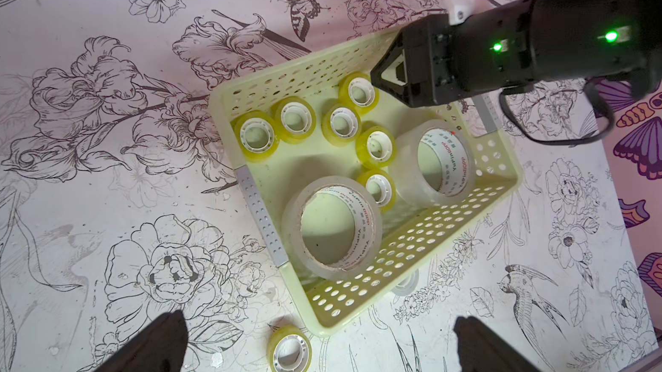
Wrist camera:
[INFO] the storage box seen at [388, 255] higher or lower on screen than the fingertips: Higher
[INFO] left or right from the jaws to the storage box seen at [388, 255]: Right
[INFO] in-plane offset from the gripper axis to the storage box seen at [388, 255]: 7.2 centimeters right; 12.2 centimeters down
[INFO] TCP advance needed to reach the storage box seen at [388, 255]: 16.6 centimeters
